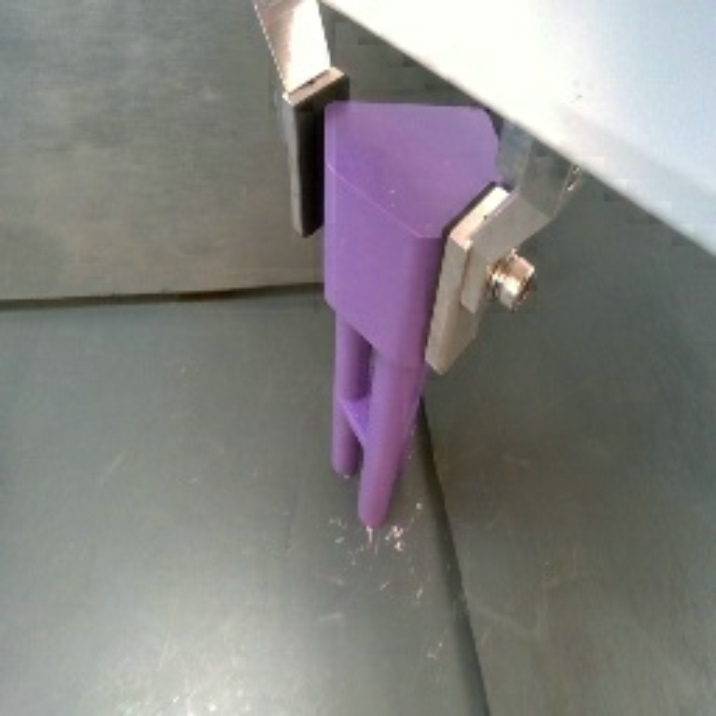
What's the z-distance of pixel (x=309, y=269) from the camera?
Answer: Around 30.0cm.
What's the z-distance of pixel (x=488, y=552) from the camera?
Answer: Around 20.2cm.
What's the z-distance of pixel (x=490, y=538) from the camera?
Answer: Around 20.4cm.
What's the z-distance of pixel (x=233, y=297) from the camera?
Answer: Around 30.1cm.
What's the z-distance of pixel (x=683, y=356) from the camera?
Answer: Around 17.3cm.
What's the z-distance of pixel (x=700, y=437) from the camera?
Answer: Around 16.2cm.
